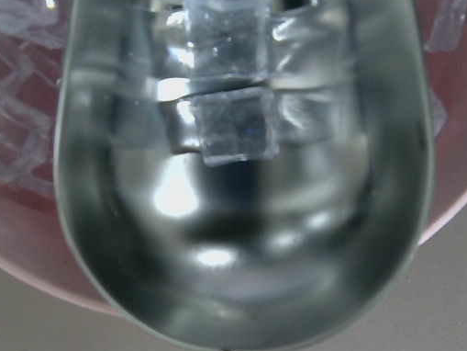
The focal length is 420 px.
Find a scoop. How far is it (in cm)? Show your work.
Position in the image: (245, 257)
Edge pixels: (61, 216), (426, 216)
Apparent span = 426 − 61 = 365 px
Actual span ≈ 9.8 cm
Distance = focal length × actual span / apparent span = 420 × 9.8 / 365 = 11.3 cm
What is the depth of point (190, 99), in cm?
12.8
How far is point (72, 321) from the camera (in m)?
0.220
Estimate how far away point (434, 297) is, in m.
0.233
